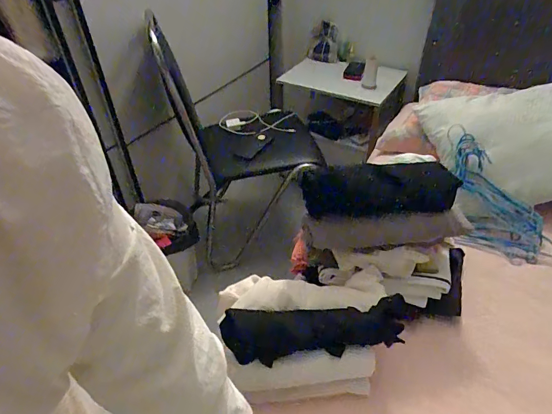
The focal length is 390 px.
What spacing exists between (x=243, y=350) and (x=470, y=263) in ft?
1.80

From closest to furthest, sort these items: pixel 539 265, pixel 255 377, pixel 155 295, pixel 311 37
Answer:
pixel 155 295 → pixel 255 377 → pixel 539 265 → pixel 311 37

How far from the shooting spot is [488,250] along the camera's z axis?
35.86 inches

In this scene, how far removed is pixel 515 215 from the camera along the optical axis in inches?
36.86

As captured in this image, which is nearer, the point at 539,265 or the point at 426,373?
the point at 426,373

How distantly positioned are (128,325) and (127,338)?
0.046 ft

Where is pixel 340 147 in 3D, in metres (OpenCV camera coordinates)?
(0.266, -0.248, 1.616)

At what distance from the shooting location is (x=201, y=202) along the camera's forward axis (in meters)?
1.48

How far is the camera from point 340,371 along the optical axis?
66.0cm

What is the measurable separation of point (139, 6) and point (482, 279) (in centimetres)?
112.4

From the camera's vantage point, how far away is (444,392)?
2.193 ft

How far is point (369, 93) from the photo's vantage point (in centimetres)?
145.3

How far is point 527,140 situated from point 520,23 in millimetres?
270

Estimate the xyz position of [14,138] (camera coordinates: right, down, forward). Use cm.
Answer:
(-12.6, -3.3, 18.8)

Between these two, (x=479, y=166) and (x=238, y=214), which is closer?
(x=479, y=166)

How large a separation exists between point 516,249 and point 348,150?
0.80 meters

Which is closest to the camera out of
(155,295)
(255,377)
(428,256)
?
(155,295)

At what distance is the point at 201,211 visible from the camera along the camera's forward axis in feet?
4.87

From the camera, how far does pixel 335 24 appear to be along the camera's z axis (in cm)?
158.7

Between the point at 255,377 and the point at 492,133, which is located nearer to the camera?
the point at 255,377

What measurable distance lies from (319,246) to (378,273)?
0.13m

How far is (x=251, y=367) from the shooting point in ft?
2.13

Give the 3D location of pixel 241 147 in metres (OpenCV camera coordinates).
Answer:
(-0.128, -0.221, 1.457)
